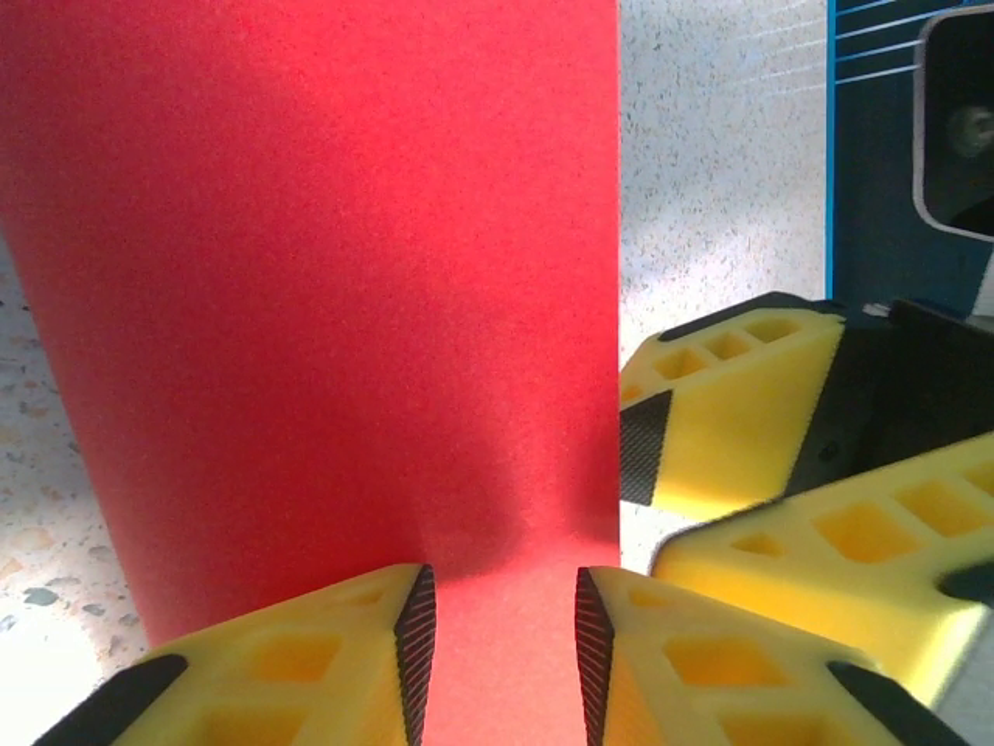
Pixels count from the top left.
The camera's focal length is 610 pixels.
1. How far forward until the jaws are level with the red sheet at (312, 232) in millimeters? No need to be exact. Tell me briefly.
Still 9 millimeters.
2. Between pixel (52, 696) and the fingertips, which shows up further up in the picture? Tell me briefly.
In the picture, the fingertips appear further up.
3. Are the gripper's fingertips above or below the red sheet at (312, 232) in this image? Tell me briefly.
The gripper's fingertips appear below the red sheet at (312, 232) in the image.
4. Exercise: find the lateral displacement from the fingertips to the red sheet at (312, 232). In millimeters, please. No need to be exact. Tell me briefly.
About 25 millimeters left.
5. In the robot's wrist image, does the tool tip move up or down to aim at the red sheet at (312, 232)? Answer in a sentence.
It's up.
